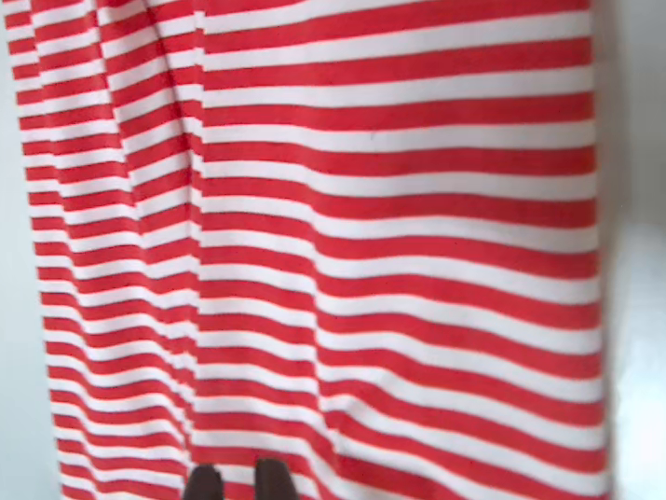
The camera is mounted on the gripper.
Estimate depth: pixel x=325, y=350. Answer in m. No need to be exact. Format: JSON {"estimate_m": 0.16}
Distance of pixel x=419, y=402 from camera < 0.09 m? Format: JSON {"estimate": false}
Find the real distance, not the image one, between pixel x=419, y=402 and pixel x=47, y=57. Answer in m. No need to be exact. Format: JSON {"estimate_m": 0.16}
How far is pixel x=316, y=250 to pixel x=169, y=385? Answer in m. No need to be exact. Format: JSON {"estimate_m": 0.09}
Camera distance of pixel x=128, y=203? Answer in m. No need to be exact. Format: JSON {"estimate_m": 0.20}
